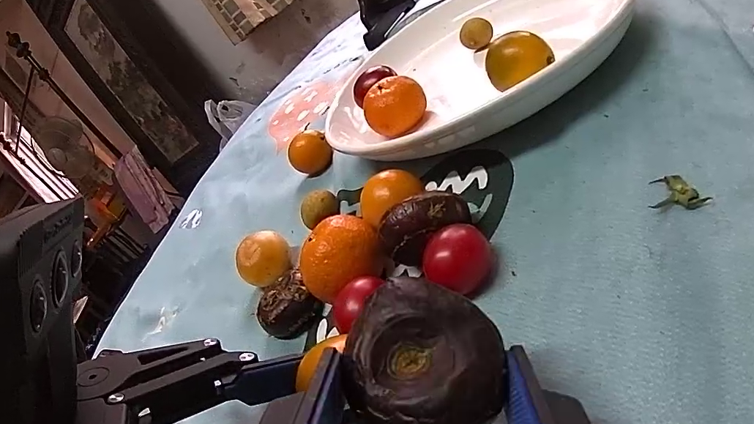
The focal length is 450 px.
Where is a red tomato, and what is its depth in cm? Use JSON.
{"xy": [459, 258], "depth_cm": 17.7}
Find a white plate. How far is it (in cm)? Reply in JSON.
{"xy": [577, 0], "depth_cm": 30.1}
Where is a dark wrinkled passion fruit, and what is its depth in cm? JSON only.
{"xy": [288, 310], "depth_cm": 23.5}
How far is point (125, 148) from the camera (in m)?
1.83
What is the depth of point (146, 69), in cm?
136.8
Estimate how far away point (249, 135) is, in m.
0.55
